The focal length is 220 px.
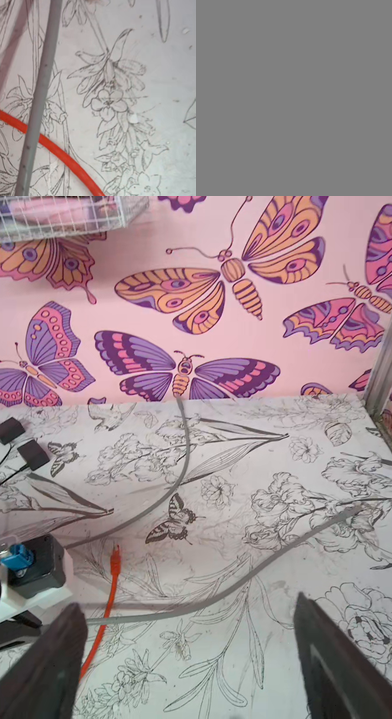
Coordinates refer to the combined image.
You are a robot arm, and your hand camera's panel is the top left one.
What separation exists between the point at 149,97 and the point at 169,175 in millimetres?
48

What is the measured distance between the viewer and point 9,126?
0.138 metres

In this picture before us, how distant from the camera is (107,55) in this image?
160mm

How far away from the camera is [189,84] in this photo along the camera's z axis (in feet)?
0.556

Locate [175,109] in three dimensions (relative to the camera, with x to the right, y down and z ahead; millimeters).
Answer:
(45, 8, 166)

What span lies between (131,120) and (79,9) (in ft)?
0.250

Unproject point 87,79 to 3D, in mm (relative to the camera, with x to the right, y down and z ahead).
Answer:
(-8, -12, 155)

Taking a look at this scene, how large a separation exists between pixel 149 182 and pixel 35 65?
103 millimetres

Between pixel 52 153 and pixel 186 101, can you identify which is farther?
pixel 186 101

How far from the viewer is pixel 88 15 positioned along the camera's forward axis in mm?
159

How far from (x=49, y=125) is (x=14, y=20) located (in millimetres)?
71

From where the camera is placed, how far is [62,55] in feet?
0.500

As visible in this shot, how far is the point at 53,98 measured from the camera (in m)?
0.148

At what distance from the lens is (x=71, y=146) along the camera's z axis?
14.7 cm

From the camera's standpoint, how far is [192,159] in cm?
16.5

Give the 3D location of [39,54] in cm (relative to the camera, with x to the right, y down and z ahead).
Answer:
(-3.9, -2.8, 14.9)

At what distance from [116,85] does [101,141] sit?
0.035 metres

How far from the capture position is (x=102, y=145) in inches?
5.99

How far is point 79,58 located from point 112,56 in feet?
0.067
